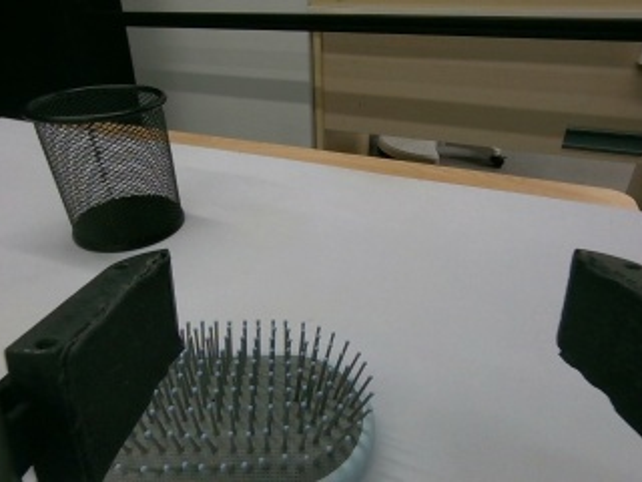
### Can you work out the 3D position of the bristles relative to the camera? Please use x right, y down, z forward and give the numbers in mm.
(-34, 69, 189)

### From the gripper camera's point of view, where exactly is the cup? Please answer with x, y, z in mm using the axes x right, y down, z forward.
(-142, -47, 282)

